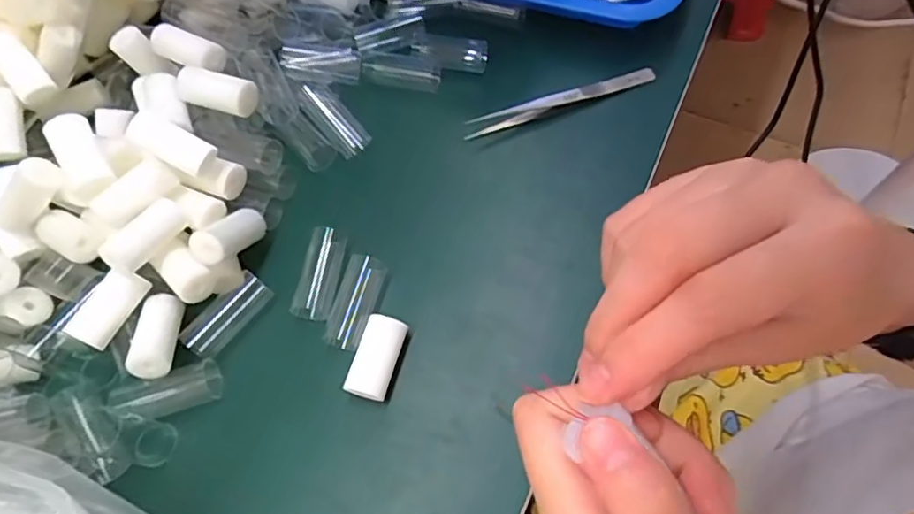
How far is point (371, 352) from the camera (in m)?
0.296
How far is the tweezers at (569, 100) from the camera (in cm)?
38.0
